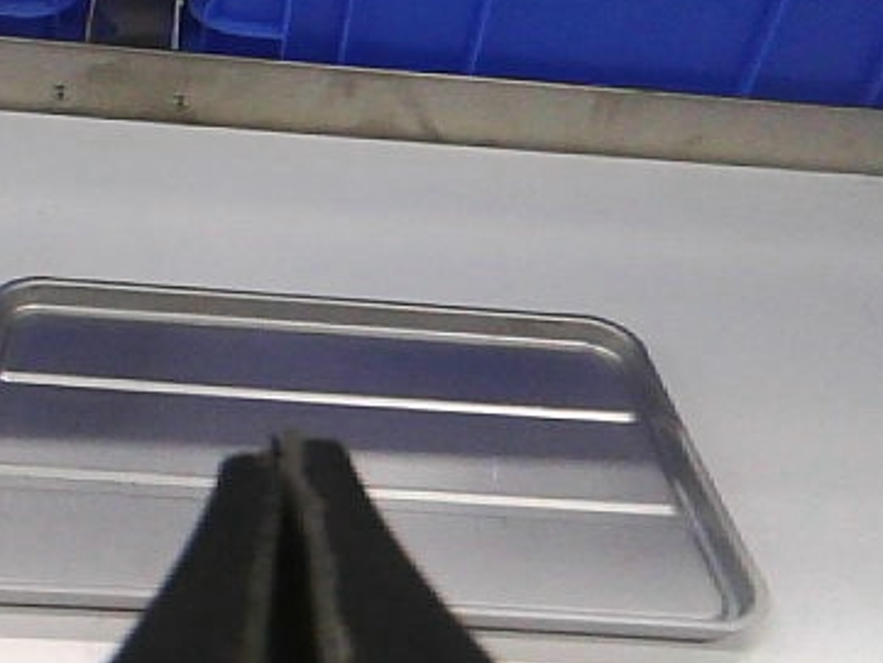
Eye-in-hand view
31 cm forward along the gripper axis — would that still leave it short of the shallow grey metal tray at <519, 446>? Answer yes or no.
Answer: no
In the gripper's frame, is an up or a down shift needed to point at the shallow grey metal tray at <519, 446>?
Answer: down
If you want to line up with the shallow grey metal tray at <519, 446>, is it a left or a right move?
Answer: right
